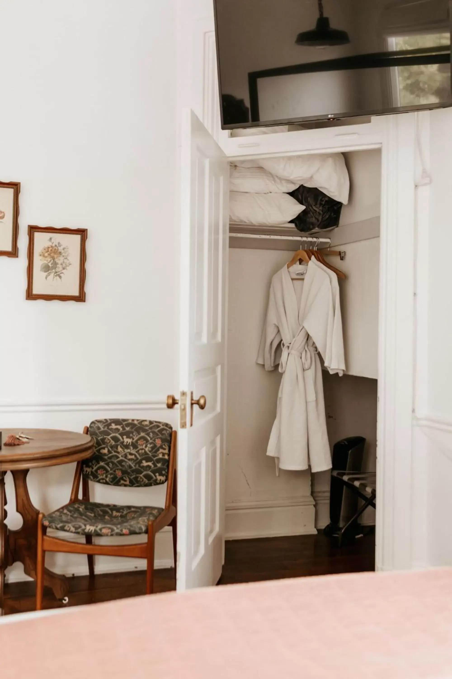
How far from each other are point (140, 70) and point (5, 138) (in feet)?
2.69

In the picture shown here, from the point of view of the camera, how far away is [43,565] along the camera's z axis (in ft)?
8.53

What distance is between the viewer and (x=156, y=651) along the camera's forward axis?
3.14 feet

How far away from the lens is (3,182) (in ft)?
10.1

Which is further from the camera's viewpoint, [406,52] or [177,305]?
[177,305]

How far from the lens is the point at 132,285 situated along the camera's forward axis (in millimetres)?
3273

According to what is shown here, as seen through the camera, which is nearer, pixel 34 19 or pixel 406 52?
pixel 406 52

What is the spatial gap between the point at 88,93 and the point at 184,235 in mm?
1404

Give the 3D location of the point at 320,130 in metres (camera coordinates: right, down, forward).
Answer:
(0.47, -1.03, 2.95)

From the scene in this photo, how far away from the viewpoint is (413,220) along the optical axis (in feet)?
9.07

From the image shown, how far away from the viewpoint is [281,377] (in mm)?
3934

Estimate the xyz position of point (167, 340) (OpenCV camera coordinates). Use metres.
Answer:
(-0.33, 0.01, 3.33)

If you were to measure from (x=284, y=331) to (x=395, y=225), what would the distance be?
1.12 metres

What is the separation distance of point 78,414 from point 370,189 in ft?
6.79

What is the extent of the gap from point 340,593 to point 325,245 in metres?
3.00

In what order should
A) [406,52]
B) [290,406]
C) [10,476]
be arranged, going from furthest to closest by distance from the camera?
[290,406], [10,476], [406,52]

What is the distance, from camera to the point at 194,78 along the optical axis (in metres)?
3.15

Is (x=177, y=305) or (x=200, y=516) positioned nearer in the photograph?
(x=200, y=516)

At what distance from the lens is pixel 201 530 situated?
2672 mm

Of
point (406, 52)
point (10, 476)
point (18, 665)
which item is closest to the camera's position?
point (18, 665)

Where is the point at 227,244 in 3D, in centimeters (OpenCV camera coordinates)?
(1, -50, 316)

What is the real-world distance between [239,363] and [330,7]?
2074 mm

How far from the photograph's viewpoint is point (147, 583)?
8.40 ft
